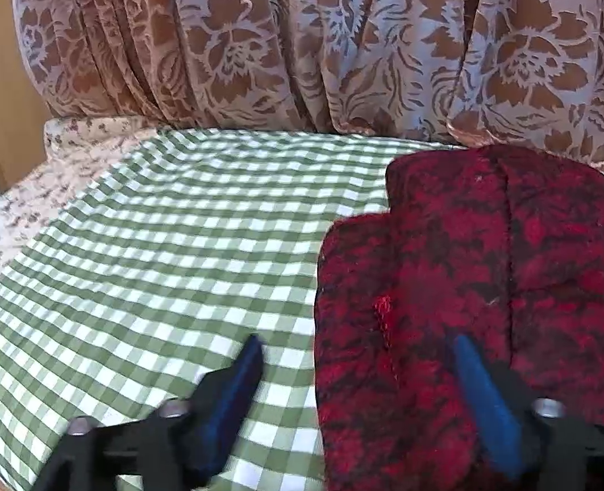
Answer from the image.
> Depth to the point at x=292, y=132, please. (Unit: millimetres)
525 millimetres
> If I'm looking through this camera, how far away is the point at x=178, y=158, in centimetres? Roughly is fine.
50 centimetres
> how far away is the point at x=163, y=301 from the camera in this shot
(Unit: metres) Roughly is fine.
0.29 metres
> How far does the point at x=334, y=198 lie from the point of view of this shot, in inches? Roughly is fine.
14 inches
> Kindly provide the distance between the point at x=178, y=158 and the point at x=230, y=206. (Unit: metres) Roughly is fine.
0.18 metres
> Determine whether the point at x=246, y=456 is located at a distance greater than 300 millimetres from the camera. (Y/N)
N
